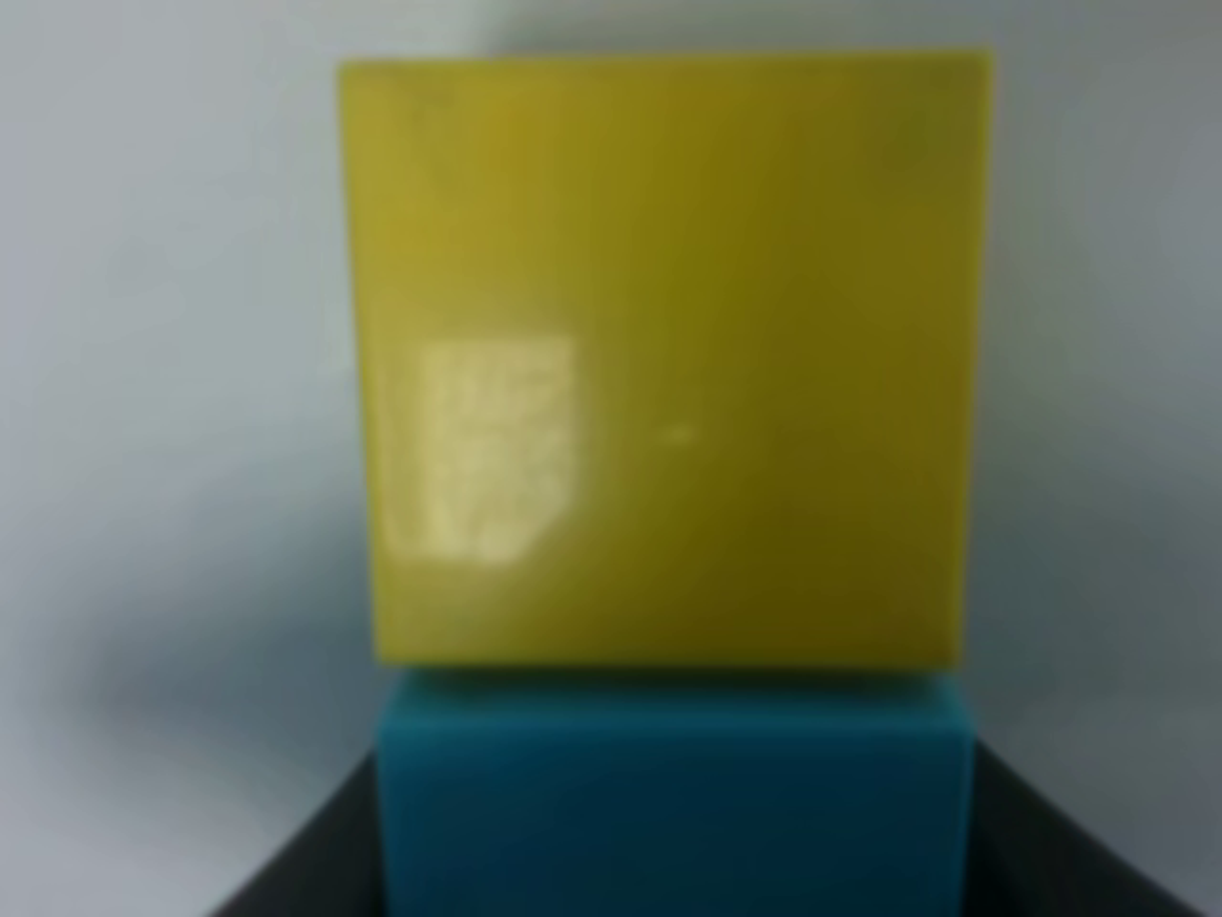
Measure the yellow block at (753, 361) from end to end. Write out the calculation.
Actual size: about 4.3 cm
Edges: (361, 361), (972, 361)
Apparent size = 972 - 361 = 611 px
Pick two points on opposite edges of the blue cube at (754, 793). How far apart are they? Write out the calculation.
Actual size: about 4.2 cm
Edges: (380, 793), (969, 793)
Apparent size = 969 - 380 = 589 px
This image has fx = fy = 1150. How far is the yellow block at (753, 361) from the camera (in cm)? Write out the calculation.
Distance = focal length * actual size / apparent size = 1150 * 4.3 / 611 = 8.1 cm
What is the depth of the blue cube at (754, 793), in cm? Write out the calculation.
Distance = focal length * actual size / apparent size = 1150 * 4.2 / 589 = 8.2 cm
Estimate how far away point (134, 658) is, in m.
0.118
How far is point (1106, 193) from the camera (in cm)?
9.9
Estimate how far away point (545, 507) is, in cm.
8.5
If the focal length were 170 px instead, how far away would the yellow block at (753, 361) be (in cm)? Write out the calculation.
Distance = focal length * actual size / apparent size = 170 * 4.3 / 611 = 1.2 cm
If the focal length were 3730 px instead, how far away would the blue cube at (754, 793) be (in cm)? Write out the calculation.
Distance = focal length * actual size / apparent size = 3730 * 4.2 / 589 = 26.6 cm
